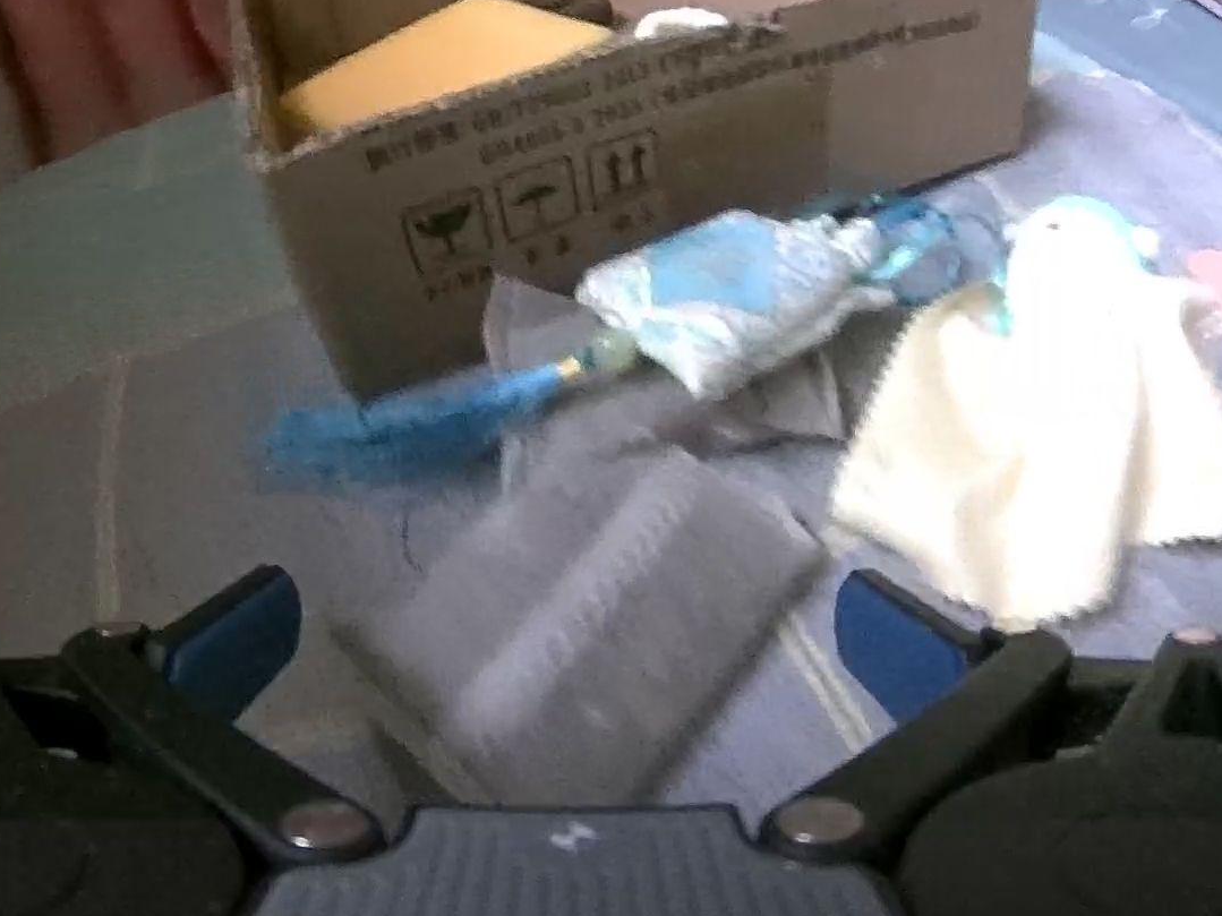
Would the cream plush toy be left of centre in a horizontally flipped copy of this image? Yes.
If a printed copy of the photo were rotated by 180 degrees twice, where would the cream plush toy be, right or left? Right.
